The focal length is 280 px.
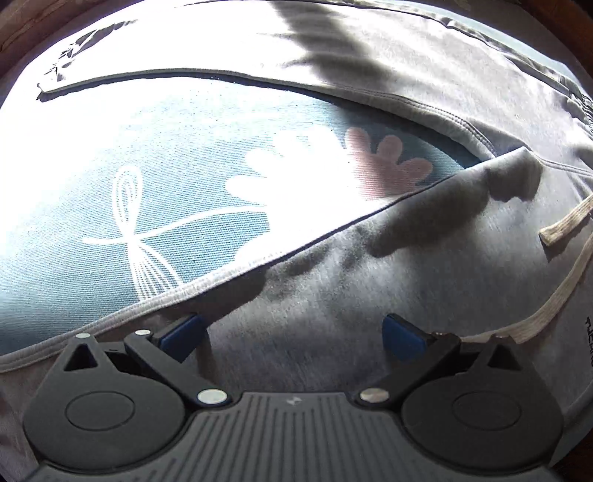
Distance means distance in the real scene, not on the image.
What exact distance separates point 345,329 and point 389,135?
141 millimetres

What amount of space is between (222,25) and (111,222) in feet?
0.846

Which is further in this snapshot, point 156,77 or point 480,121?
point 156,77

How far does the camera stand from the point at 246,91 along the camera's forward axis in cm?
20.1

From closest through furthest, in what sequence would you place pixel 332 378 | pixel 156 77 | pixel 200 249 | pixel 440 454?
pixel 440 454 < pixel 332 378 < pixel 200 249 < pixel 156 77

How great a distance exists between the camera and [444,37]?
0.735ft

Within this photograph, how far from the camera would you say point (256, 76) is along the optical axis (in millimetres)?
202

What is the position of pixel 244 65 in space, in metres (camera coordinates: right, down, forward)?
(-0.045, -0.167, 0.208)

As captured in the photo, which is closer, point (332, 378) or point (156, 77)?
point (332, 378)

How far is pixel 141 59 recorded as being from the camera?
223 millimetres

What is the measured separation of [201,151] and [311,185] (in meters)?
0.083

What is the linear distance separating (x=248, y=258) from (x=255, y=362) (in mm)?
57

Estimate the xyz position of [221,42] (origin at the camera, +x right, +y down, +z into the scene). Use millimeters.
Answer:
(-75, -218, 224)

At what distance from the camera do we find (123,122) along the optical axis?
0.640ft

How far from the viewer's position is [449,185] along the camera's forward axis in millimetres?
154

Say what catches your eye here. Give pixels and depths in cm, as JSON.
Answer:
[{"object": "crotch", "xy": [512, 178], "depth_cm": 15.5}]

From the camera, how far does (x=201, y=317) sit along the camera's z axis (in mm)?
138

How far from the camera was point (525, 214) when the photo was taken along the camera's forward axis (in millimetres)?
157
